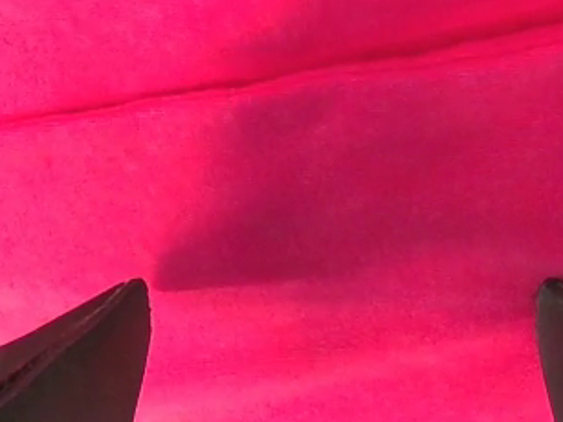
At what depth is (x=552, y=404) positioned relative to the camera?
134 millimetres

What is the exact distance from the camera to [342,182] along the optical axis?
0.137m

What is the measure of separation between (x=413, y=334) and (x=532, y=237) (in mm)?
34

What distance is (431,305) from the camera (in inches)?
5.84

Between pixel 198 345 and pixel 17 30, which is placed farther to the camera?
pixel 198 345

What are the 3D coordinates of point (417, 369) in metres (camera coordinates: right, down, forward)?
(0.030, 0.035, 0.159)

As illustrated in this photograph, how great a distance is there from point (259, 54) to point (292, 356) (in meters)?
0.070

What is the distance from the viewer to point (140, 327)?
0.144 m

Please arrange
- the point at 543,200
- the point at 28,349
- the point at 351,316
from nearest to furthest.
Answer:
the point at 28,349
the point at 543,200
the point at 351,316

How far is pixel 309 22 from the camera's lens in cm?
12.2

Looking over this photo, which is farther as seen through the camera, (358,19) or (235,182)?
(235,182)

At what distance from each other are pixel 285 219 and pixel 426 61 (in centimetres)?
4.3

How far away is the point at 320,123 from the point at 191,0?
0.100 feet

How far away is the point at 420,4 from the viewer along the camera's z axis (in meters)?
0.116

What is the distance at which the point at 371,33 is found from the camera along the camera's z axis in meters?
0.121

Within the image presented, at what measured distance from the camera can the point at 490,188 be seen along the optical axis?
5.17 inches

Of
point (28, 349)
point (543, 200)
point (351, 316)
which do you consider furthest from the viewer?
point (351, 316)

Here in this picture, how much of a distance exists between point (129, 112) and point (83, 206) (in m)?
0.026

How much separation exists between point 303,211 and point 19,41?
61 millimetres

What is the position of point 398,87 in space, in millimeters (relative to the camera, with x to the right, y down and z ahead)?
(20, -21, 123)

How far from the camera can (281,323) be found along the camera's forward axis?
0.159 metres

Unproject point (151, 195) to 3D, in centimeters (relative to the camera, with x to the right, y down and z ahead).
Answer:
(-2.6, -0.3, 14.7)
